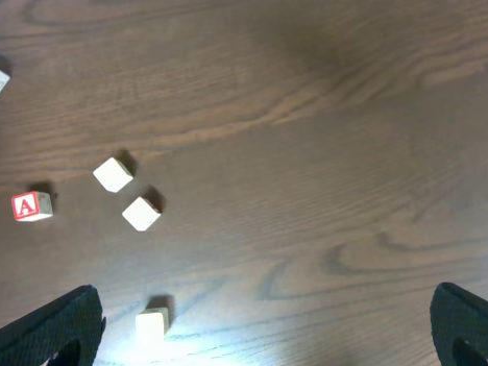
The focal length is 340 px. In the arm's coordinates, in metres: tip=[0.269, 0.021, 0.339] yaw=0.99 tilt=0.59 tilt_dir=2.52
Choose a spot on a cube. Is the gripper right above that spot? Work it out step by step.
Cube: at (30, 203)
Where the gripper would land: (254, 256)
Gap right in the image ≈ -0.275 m
Gap up in the image ≈ 0.064 m
Image right, in the arm's axes = (cos(yaw), sin(yaw)) = (cos(0.99), sin(0.99)) = (0.549, 0.836)
Image up, in the arm's axes = (-sin(yaw), cos(yaw)) = (-0.836, 0.549)
Move = gap right * image right + gap up * image up = -0.275 * (0.549, 0.836) + 0.064 * (-0.836, 0.549) = (-0.204, -0.195) m
Target = tip + move = (0.269, 0.021) + (-0.204, -0.195) = (0.065, -0.174) m
Length of the move = sqrt((-0.204)^2 + (-0.195)^2) = 0.282 m
Lined up (within 0.02 m)? 0.282 >= 0.02, so no
